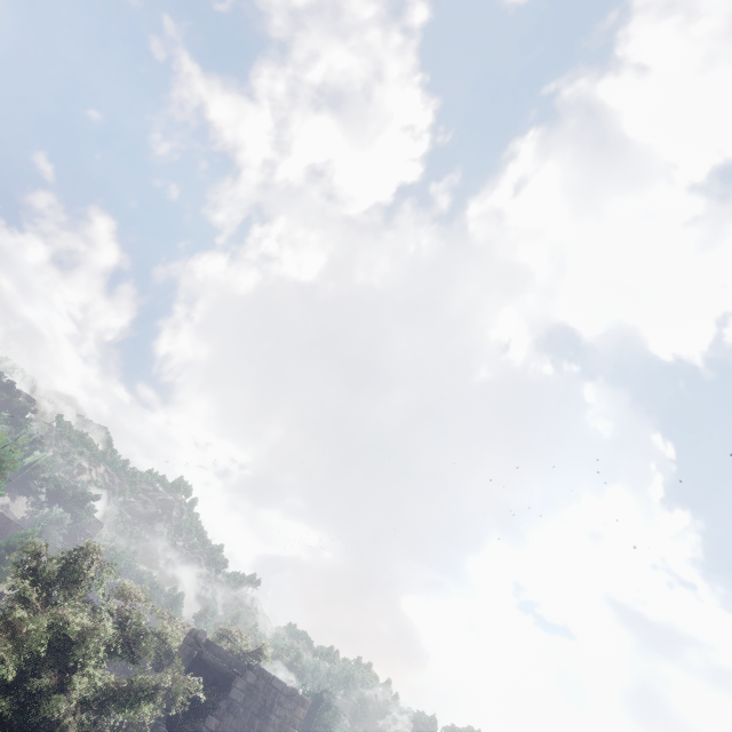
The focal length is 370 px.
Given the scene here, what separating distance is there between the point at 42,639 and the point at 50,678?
7.50 ft

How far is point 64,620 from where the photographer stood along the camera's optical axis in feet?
32.3

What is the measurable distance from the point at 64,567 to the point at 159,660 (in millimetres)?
16925

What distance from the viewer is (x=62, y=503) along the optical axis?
73.4 meters

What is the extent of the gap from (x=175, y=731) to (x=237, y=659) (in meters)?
4.24

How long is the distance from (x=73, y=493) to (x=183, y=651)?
243 feet

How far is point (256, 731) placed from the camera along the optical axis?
17719 mm

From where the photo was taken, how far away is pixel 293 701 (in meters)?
19.1

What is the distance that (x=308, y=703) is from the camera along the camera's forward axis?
768 inches

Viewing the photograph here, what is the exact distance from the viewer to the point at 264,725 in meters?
18.0

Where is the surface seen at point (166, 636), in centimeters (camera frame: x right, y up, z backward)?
(-691, -937, -1267)

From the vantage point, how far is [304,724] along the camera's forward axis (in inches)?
1446

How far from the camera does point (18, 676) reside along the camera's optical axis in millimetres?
9492

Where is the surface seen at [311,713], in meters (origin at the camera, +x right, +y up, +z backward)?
(-5.59, -35.74, -37.69)

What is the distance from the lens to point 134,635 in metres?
12.2

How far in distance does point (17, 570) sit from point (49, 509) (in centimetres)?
6652

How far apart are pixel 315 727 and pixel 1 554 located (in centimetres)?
3435

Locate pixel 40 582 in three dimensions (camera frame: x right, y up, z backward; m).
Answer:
(-9.18, -6.12, -10.33)
